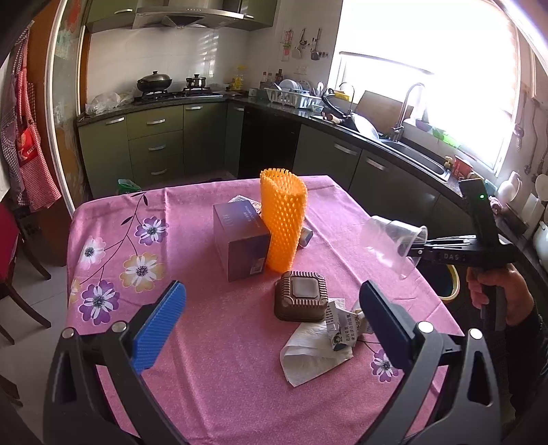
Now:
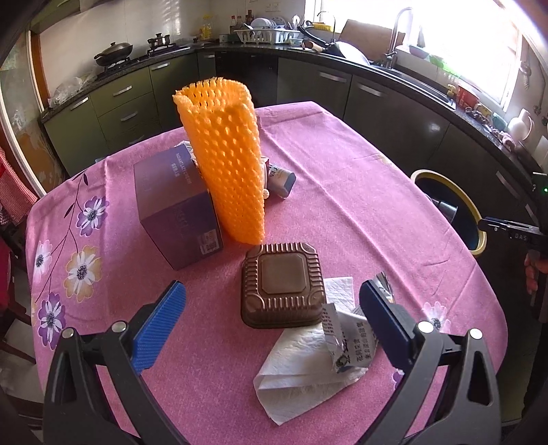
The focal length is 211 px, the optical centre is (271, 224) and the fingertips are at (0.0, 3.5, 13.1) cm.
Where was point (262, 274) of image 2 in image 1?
[292, 286]
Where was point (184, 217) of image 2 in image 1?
[249, 247]
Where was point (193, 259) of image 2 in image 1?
[243, 276]
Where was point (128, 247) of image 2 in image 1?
[190, 260]
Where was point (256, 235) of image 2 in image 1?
[287, 266]
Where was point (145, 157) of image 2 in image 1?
[201, 198]
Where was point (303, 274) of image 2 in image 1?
[316, 288]
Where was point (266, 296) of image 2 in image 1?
[295, 297]
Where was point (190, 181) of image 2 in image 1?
[259, 226]
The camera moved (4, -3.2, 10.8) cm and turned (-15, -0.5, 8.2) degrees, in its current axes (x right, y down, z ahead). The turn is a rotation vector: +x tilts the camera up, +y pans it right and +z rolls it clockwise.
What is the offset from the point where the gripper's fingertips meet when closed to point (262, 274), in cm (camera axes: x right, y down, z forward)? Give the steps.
Same point in image 1: (292, 286)
Lens distortion: small
Without the rotation = (292, 286) rotated by (15, 0.5, -8.2) degrees = (297, 226)
Shift in y = 226 - 274 = -48 px
Pixels from centre = 226 - 224 = 2 px
Depth = (focal length * move down - pixels from centre * move ahead) / shift = (211 * (-3.2) - 2 * 10.8) / (-48) = (-675.2 - 21.6) / (-48) = -696.8 / (-48) = 14.5 cm
Right of the camera = (x - centre x) * depth / focal length = (262 - 271) * 14.5 / 211 = -0.6 cm
Down from the camera = (y - centre y) * depth / focal length = (274 - 224) * 14.5 / 211 = 3.4 cm
From the fingertips = (right, down, depth) - fingertips = (-0.6, 3.4, 14.5) - (0.0, 3.5, 13.1) = (-0.6, -0.1, 1.4) cm
Between the fingers? maybe
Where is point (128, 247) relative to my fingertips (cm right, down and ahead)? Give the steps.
Same point in image 1: (190, 260)
Lens distortion: too large to triangulate
Estimated depth ~ 18.8 cm
Right of the camera ~ -15.3 cm
Down from the camera ~ 2.4 cm
From the fingertips = (right, down, depth) - fingertips = (-15.3, 2.4, 18.8) - (0.0, 3.5, 13.1) = (-15.3, -1.1, 5.7) cm
Between the fingers? no
